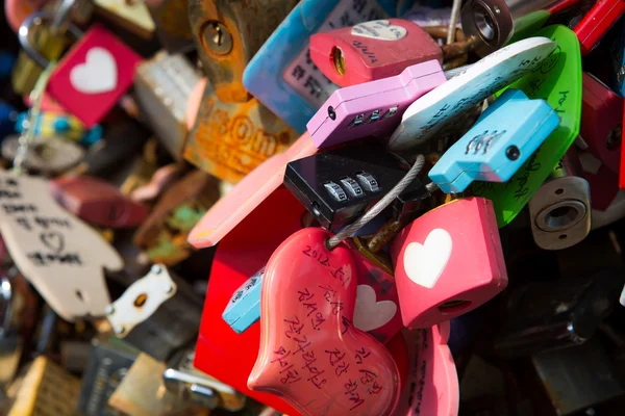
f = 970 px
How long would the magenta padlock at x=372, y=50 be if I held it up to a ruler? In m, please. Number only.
0.051
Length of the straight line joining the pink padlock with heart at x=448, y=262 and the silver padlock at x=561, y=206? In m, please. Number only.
0.065
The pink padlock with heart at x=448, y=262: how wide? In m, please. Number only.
0.042
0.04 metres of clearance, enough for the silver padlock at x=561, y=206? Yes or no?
yes
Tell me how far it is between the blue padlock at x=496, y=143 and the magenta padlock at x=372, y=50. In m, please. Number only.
0.075
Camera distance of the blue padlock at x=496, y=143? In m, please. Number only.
0.343
